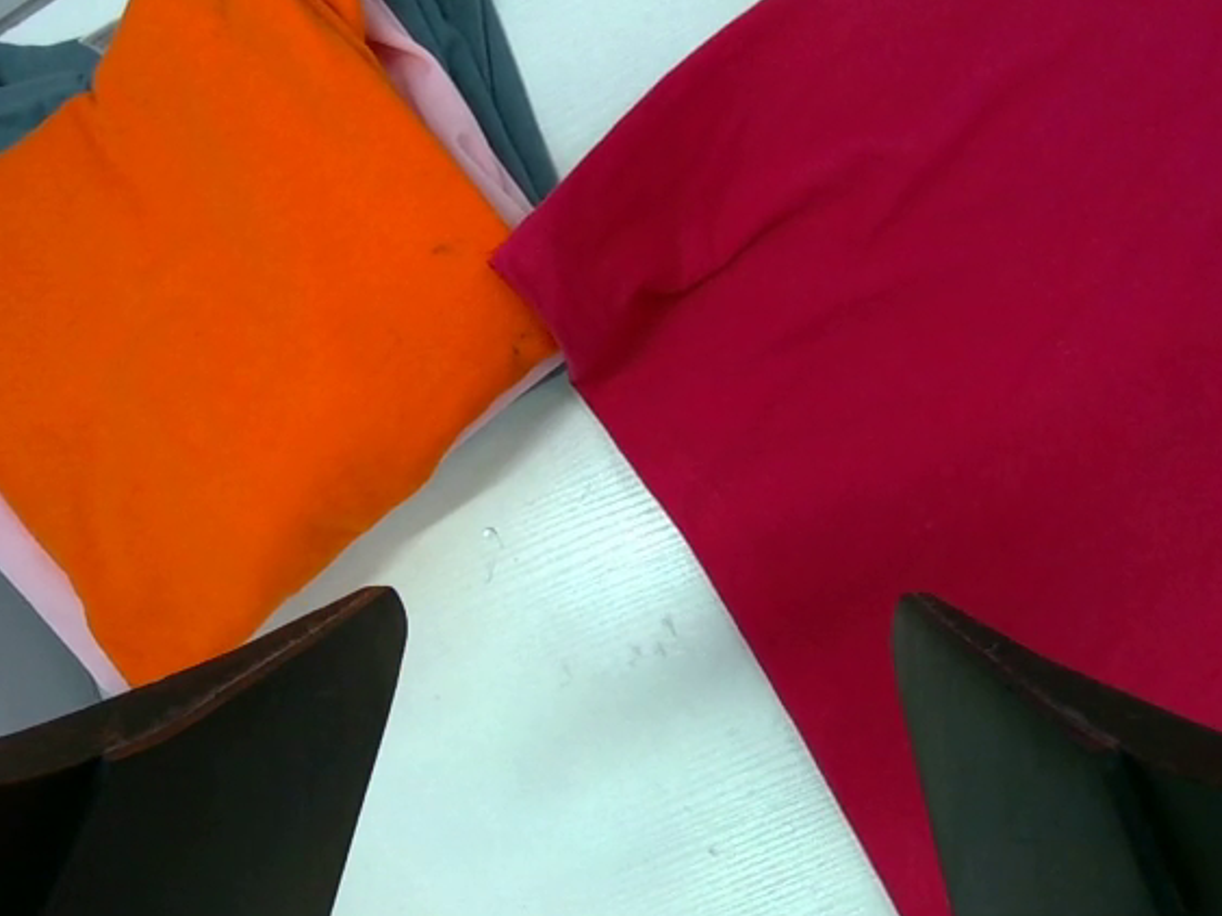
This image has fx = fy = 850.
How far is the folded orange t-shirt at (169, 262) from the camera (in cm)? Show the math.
Actual size ≈ 18.4 cm
Endpoints: (45, 122), (389, 510)
Size in pixels = √((389 - 45)² + (510 - 122)²) = 519 px
Depth = focal length × actual size / size in pixels = 850 × 18.4 / 519 = 30.1 cm
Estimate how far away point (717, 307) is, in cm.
32.3
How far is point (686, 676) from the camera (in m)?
0.333
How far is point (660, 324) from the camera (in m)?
0.325
